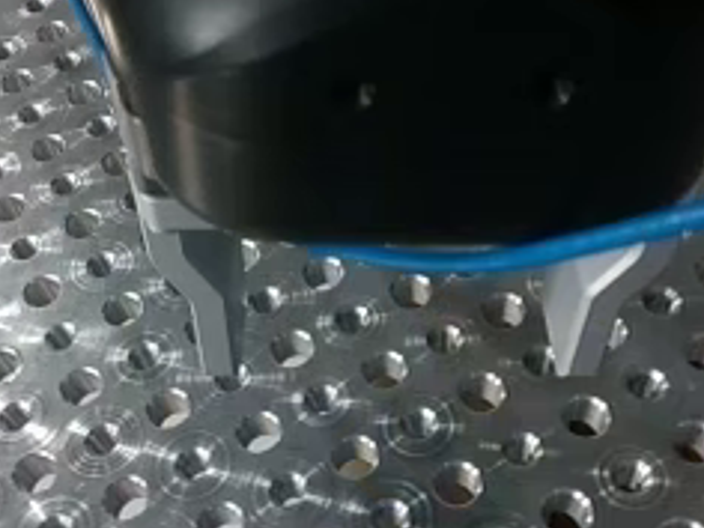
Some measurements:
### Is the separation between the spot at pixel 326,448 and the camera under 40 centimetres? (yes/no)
yes

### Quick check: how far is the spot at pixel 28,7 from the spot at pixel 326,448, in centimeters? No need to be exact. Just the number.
17

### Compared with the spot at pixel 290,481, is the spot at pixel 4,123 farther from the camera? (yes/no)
yes

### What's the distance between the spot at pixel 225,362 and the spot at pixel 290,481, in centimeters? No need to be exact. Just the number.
3

